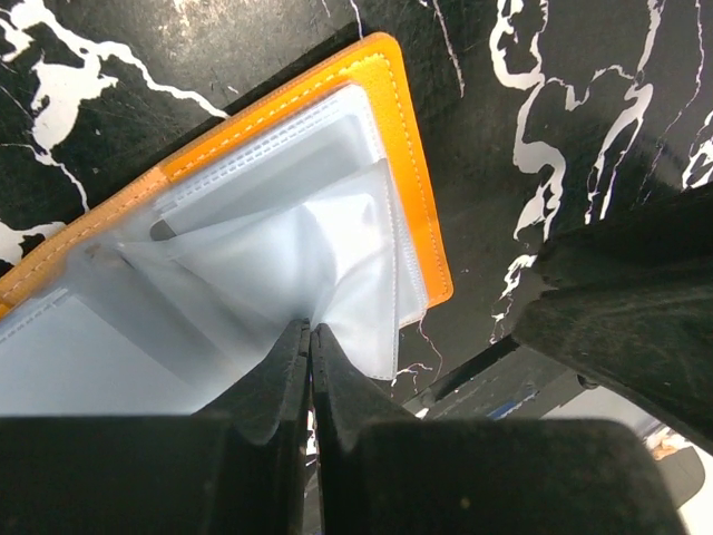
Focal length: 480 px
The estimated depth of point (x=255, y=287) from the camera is 12.7 centimetres.
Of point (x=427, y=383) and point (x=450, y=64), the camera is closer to point (x=450, y=64).
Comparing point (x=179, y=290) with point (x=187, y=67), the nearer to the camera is point (x=187, y=67).
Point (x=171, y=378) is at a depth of 13.3 centimetres.
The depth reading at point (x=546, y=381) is 32.8 centimetres.
